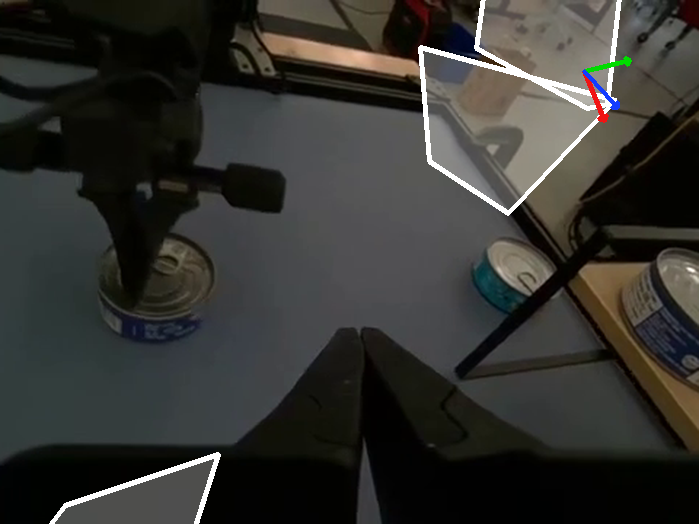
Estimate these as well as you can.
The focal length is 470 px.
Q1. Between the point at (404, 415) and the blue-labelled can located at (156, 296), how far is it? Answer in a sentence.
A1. They're about 30.0 cm apart.

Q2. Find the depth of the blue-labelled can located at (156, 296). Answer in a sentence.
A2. The blue-labelled can located at (156, 296) sits about 33.0 cm away.

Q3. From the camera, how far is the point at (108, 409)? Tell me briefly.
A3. Approximately 29.2 cm.

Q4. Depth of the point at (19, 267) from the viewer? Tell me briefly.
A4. Somewhere near 33.3 cm.

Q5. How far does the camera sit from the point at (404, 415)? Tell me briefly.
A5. 6.8 cm or so.

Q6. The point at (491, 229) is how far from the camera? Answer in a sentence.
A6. The camera is 59.0 cm from the point at (491, 229).

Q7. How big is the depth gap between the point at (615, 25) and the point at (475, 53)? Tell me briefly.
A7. Estimated 203.1 cm.

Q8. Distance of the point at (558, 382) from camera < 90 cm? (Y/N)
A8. Y

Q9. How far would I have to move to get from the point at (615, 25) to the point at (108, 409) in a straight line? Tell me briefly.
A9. ~604.8 cm

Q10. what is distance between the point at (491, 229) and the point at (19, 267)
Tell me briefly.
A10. Straight line: 49.0 cm.

